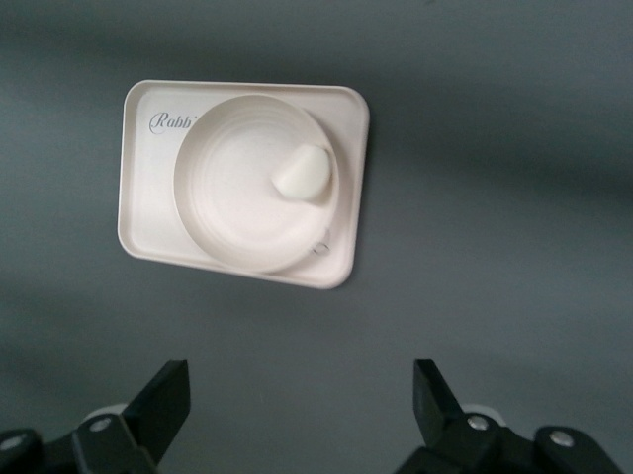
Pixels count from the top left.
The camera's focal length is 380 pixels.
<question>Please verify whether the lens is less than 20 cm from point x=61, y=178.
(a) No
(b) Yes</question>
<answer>(a)</answer>
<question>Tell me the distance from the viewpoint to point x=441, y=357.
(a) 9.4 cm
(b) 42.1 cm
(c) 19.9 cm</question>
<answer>(b)</answer>
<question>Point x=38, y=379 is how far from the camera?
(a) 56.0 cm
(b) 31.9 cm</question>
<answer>(a)</answer>
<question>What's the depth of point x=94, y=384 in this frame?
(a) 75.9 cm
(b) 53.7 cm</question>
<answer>(b)</answer>
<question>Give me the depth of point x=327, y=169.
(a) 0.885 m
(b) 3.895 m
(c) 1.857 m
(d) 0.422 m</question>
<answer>(d)</answer>
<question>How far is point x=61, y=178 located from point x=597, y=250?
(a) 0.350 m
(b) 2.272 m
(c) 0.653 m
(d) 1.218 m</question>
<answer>(c)</answer>
